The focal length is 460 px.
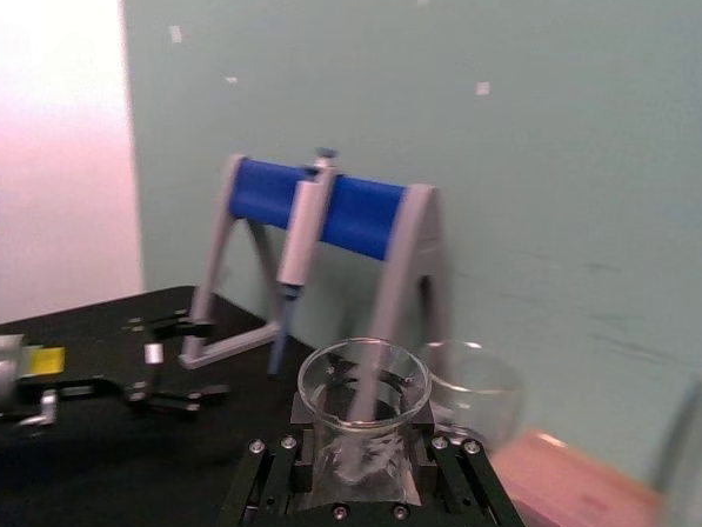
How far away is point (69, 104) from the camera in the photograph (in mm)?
861

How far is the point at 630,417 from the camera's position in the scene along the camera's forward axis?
39.7cm

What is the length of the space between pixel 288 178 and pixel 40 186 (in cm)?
64.2

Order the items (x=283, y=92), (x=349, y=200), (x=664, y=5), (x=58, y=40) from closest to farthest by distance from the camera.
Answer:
(x=664, y=5)
(x=349, y=200)
(x=283, y=92)
(x=58, y=40)

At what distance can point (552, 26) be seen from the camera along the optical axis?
381 mm

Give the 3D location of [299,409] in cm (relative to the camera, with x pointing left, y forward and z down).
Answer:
(1.7, 14.9, 4.7)

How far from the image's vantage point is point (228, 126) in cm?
72.0

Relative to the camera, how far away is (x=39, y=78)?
817 millimetres

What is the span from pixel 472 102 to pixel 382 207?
0.137 meters

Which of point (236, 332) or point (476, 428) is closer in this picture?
point (476, 428)

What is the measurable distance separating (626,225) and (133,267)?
3.196ft

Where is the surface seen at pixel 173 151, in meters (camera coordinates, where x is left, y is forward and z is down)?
(0.333, 0.856, -0.211)

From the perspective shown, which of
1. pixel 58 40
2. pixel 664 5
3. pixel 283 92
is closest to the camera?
pixel 664 5

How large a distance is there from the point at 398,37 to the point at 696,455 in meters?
0.460

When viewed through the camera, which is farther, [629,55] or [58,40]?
[58,40]

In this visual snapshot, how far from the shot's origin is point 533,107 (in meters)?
0.404

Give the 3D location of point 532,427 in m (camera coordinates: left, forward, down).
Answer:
(-0.179, 0.461, 0.162)

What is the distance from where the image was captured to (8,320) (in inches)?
35.13

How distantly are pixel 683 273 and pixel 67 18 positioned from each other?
1.008 metres

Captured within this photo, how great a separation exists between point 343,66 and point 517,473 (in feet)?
1.509

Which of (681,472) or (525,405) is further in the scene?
(525,405)

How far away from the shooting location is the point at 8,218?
845 millimetres

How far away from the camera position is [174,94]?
817 millimetres
